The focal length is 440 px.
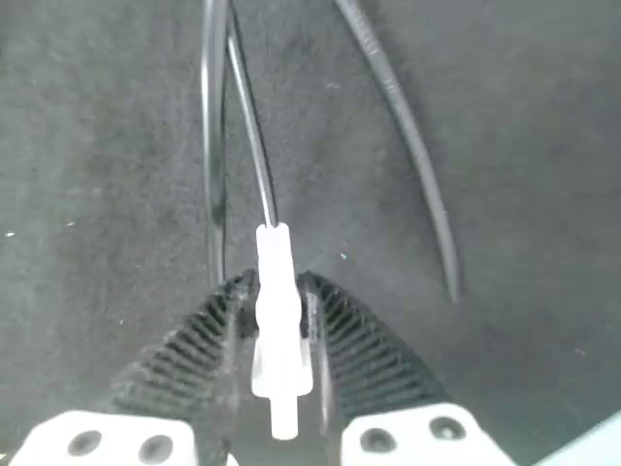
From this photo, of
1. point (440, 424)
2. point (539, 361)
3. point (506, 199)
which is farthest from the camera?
point (539, 361)

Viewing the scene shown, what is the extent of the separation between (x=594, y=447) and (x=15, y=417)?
27.6 cm

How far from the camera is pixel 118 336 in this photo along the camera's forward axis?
0.19 meters

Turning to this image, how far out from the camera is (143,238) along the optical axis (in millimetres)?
170

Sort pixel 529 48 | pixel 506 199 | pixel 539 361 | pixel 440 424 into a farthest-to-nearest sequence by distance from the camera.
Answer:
pixel 539 361 → pixel 506 199 → pixel 529 48 → pixel 440 424

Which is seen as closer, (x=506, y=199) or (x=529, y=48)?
(x=529, y=48)

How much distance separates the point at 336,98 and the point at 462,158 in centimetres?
5.1

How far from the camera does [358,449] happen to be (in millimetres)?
72

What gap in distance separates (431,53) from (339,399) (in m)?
0.11

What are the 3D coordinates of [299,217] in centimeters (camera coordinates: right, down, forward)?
(-0.2, -0.4, 16.9)

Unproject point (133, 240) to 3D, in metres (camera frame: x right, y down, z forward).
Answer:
(-0.066, 0.005, 0.171)

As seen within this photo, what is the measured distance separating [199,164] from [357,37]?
6.9 cm

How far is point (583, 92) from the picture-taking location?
15.2cm

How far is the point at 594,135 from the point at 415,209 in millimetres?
67

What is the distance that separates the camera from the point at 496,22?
0.467 feet

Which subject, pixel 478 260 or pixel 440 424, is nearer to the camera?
pixel 440 424

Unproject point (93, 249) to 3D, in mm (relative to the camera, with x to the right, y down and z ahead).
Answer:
(-82, 8, 172)

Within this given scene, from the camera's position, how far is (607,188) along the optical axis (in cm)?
16.6

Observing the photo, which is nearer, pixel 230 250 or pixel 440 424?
pixel 440 424

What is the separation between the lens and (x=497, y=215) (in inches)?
6.69

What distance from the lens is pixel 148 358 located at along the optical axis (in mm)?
92

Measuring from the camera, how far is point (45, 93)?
0.490 ft

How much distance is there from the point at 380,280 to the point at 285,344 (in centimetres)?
7.4
